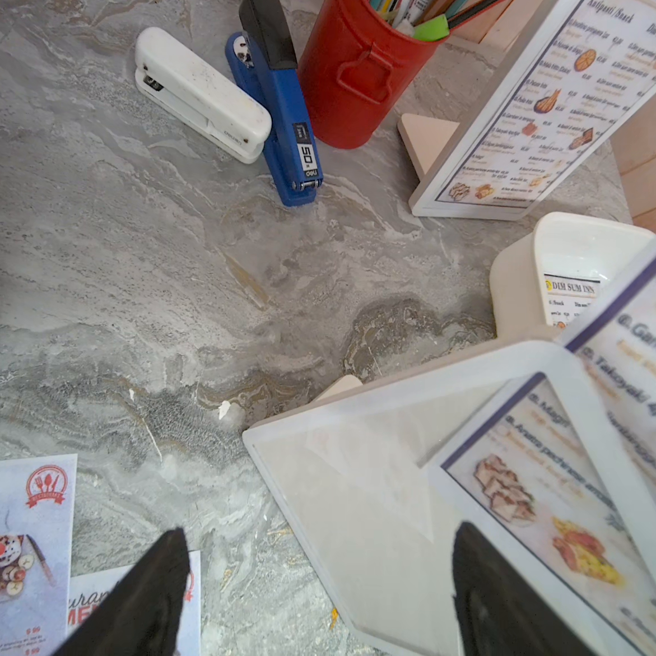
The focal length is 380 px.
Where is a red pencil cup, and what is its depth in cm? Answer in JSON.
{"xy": [360, 61], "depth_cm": 26.8}
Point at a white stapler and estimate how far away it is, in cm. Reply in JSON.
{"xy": [181, 83], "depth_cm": 26.8}
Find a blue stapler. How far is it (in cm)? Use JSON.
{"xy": [259, 50], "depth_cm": 28.9}
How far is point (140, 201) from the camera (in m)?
0.275
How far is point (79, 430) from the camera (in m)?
0.234
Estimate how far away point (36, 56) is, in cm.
26.5
